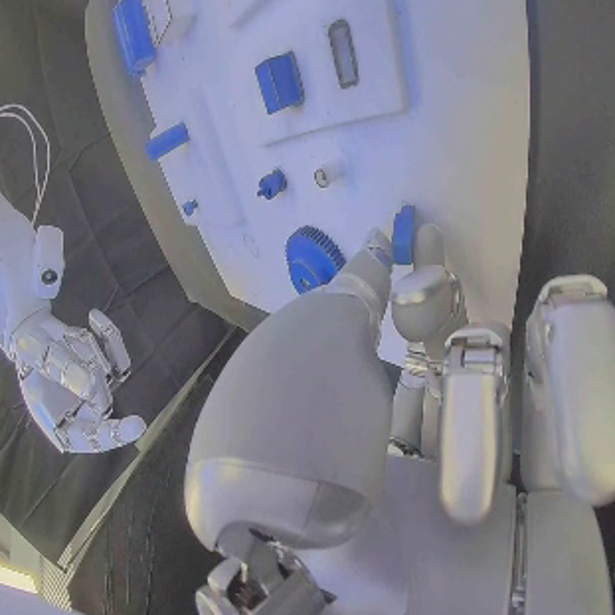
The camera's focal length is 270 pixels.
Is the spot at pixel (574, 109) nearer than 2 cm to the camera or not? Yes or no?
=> No
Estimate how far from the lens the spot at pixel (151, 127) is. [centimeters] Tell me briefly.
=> It's about 31.6 cm away.
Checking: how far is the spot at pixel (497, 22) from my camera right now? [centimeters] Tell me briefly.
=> It's about 5.7 cm away.
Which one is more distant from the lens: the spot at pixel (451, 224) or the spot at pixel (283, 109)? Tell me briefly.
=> The spot at pixel (283, 109) sits farther back.
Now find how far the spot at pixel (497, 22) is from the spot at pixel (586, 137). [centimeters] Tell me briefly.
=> That's roughly 5.2 cm.
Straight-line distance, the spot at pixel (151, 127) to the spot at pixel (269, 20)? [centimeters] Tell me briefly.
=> 28.7 cm or so.
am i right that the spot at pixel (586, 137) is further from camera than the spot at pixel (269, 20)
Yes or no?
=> No
